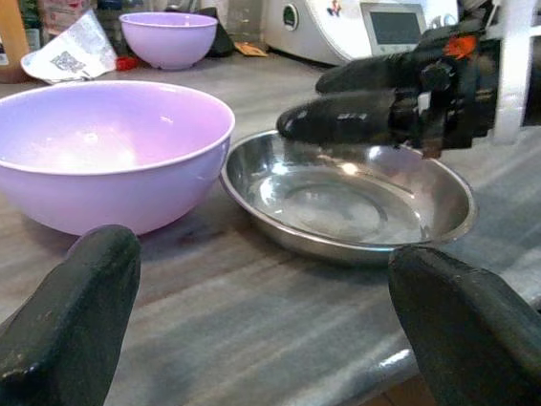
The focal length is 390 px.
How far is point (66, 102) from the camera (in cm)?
25.3
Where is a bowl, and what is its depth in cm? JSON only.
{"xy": [335, 203], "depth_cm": 26.5}
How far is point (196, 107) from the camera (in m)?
0.26
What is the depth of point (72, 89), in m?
0.26
